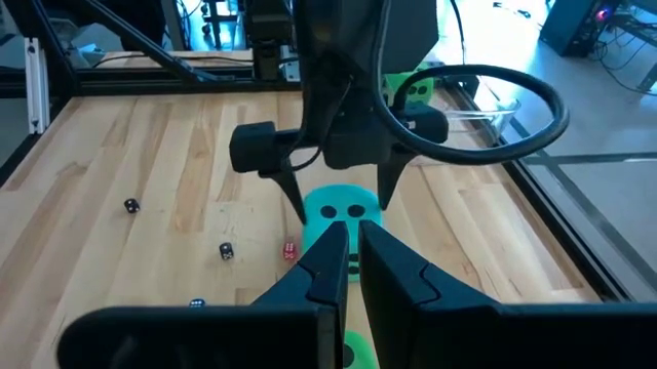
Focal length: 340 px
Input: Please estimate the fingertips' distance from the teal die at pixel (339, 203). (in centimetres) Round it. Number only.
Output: 24
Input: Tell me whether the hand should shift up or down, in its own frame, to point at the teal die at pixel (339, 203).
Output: down
